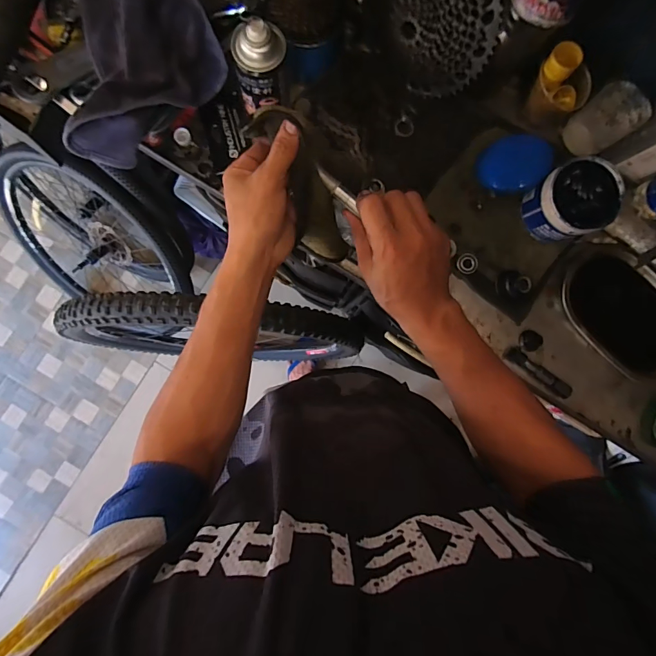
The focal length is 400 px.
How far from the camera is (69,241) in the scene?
142.7cm

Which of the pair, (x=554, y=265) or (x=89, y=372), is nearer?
(x=554, y=265)

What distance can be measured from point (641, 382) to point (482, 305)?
267 mm

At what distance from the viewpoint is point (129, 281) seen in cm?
134.6

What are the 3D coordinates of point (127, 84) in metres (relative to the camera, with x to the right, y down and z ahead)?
(-0.238, -0.291, 0.463)

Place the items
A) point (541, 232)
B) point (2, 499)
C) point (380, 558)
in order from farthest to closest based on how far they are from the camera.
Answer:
point (2, 499), point (541, 232), point (380, 558)

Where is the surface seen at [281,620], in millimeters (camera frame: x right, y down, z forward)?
(-21, 134, 193)

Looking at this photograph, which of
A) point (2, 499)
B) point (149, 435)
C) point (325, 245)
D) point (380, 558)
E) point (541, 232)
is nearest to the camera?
point (380, 558)

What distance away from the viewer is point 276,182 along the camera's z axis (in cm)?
35.7

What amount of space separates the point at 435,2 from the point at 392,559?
59.5cm

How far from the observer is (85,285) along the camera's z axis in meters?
1.377

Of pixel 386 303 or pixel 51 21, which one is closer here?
pixel 386 303

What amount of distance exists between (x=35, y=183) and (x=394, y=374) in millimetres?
1291

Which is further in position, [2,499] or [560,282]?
[2,499]

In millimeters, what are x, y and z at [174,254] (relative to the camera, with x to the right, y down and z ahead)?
(-402, -197, 1051)

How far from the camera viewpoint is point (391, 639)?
7.39 inches

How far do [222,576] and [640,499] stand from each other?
1269 mm

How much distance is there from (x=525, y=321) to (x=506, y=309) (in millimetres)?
39

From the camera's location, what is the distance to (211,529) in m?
0.268

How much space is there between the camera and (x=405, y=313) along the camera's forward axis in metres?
0.391

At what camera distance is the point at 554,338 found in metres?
0.603

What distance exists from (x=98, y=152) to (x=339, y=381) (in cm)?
40.8

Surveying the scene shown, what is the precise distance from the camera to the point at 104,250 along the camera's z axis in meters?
1.166
